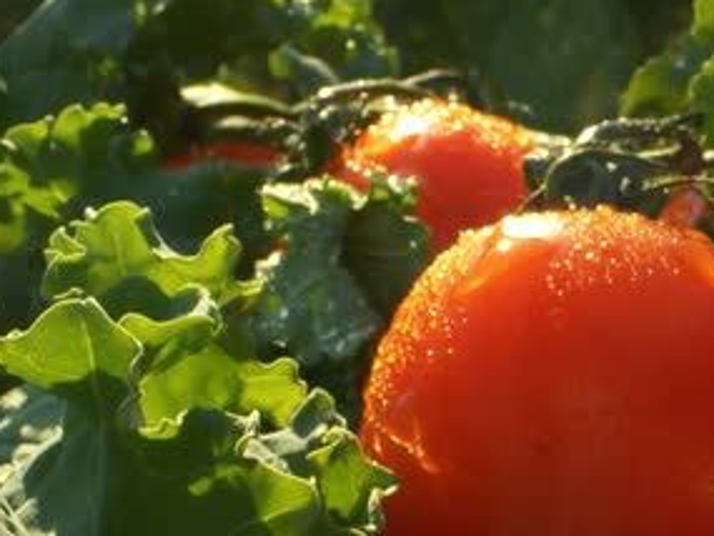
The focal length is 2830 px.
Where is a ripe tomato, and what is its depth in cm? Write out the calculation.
Pixel: (447, 164)
Opposite edges: (354, 144), (527, 186)
Apparent size = sqrt((527 - 354)^2 + (186 - 144)^2) = 178 px
Real size ≈ 3.9 cm
Distance from the camera = focal length * real size / apparent size = 2830 * 3.9 / 178 = 62.0 cm
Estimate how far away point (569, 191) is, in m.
0.540
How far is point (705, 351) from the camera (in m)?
0.482
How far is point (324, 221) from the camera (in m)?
0.571
